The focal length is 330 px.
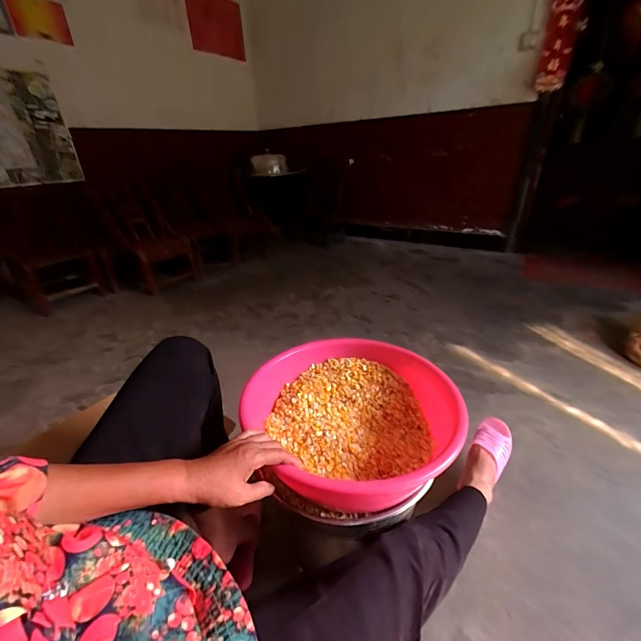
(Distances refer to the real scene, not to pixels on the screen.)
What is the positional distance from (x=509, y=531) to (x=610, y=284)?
1.74m

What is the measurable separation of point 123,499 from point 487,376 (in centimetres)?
118.2

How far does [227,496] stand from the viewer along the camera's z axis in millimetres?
380

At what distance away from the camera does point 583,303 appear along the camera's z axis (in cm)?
151.8

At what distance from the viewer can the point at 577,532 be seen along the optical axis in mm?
699

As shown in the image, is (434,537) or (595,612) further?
(595,612)

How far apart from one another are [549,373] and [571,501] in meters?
0.54

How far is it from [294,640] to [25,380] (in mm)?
1576

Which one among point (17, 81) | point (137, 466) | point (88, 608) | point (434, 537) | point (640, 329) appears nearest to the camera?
point (88, 608)

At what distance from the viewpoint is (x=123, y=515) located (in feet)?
1.18

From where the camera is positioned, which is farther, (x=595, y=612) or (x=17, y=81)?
(x=17, y=81)

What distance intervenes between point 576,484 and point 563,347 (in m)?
0.69

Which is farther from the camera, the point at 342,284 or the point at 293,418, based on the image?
the point at 342,284

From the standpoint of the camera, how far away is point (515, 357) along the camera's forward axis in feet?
4.15

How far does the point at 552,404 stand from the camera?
1055 mm

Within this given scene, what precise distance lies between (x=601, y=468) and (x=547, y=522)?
26.0cm

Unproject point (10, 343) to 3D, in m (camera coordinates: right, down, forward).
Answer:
(-1.419, 0.107, 1.504)

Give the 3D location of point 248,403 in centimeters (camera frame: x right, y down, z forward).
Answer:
(-12.3, 14.1, 56.0)

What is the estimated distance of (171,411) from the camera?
1.746ft

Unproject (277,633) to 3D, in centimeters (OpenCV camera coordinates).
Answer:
(-4.2, 30.9, 32.4)

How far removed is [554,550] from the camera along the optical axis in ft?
2.22

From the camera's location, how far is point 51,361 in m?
1.44

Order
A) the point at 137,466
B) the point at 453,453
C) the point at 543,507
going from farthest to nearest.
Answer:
the point at 543,507 > the point at 453,453 > the point at 137,466
